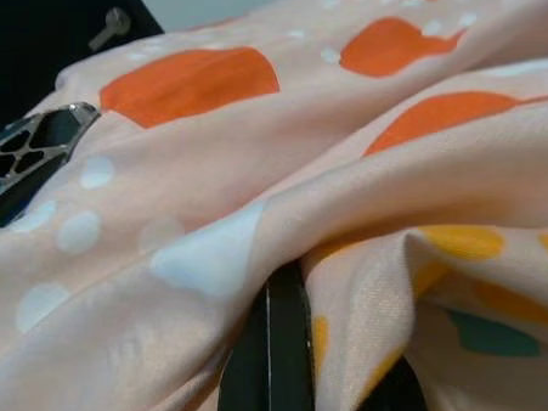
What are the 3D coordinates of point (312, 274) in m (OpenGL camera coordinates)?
(0.007, -0.012, -0.083)

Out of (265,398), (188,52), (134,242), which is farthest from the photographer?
(188,52)

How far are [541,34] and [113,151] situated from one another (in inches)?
4.70

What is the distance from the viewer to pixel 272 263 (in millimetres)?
82

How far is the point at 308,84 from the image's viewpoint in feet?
0.422

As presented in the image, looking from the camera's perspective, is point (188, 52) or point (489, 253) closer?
point (489, 253)

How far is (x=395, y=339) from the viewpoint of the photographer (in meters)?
0.068

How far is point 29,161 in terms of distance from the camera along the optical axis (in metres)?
0.146

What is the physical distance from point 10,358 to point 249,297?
0.054 meters

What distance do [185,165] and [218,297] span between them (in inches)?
1.58

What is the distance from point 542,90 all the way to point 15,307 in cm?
12.8

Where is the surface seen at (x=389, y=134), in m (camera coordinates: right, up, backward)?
(0.025, 0.015, -0.107)

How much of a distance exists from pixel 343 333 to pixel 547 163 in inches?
1.76

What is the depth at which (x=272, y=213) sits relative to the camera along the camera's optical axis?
0.280ft

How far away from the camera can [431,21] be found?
0.148m

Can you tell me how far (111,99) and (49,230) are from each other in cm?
5.3

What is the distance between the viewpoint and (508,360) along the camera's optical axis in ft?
0.289

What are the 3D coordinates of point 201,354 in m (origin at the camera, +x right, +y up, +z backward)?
(-0.013, -0.026, -0.087)

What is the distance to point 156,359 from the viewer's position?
88 millimetres

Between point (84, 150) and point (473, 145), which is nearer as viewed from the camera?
point (473, 145)

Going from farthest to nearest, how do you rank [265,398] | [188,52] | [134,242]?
[188,52]
[134,242]
[265,398]

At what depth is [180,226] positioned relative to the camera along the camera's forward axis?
0.110 m

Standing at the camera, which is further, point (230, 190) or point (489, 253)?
point (230, 190)
